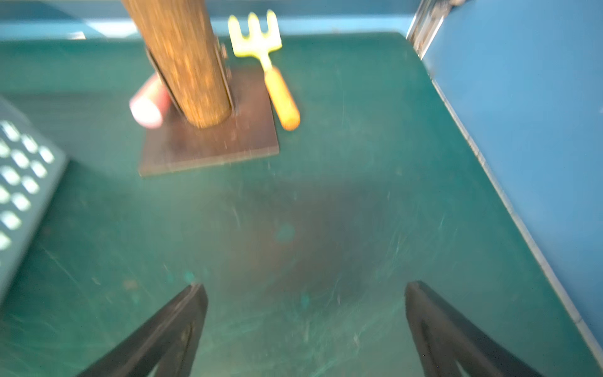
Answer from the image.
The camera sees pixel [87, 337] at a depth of 15.5 centimetres.
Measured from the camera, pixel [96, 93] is 26.7 centimetres away.
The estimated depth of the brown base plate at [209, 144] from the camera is 24.0 centimetres.
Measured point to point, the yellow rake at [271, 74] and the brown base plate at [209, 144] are 12.0 centimetres apart.
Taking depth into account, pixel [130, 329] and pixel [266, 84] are 27.0 centimetres apart.
